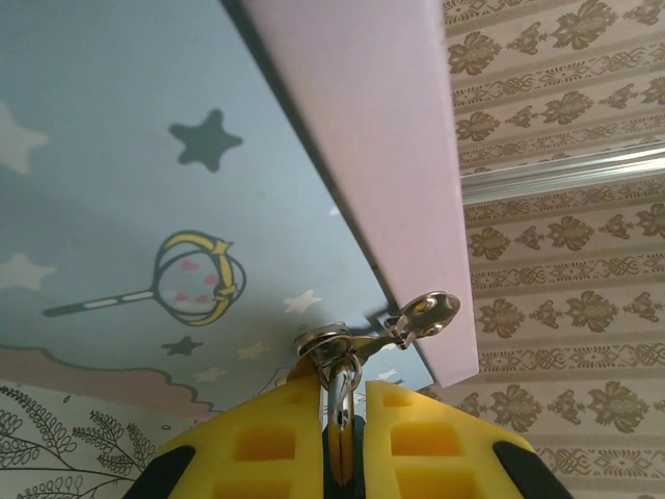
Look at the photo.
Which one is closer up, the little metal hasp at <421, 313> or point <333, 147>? Point <333, 147>.
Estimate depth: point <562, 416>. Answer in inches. 23.0 inches.
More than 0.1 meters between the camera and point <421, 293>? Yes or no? No.
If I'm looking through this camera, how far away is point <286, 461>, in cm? 6.0 centimeters.
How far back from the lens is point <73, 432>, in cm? 11.6 centimeters.
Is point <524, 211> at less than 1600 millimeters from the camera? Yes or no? Yes.
